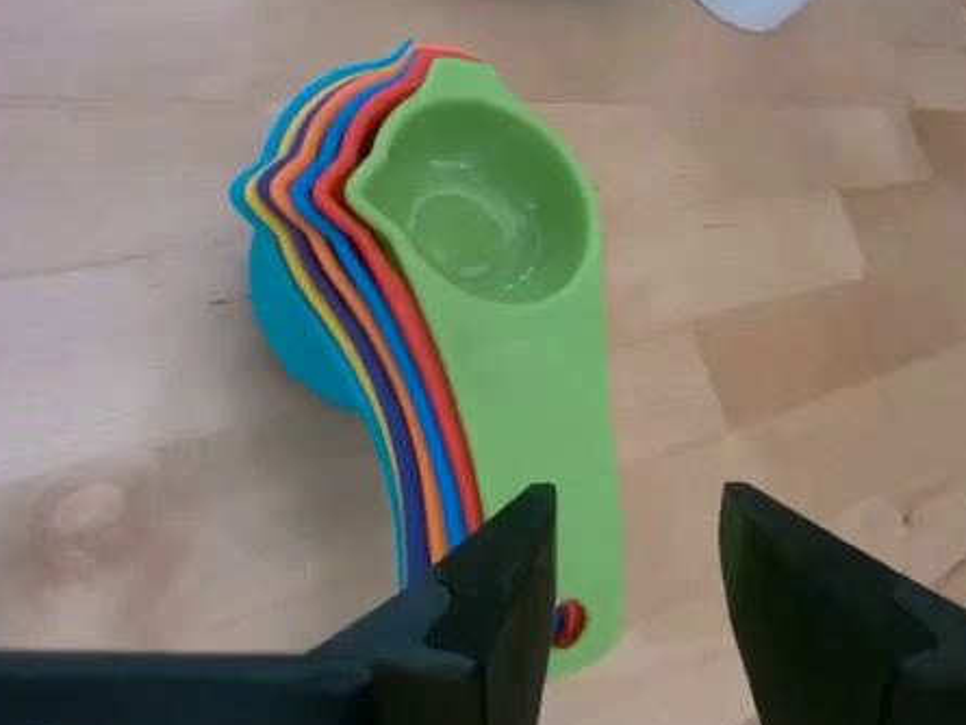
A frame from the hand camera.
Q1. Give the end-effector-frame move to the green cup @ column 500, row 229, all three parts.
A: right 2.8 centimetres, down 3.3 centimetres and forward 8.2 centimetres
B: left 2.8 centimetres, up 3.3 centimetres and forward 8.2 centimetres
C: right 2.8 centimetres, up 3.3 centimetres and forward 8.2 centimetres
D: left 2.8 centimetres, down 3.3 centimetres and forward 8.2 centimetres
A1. B

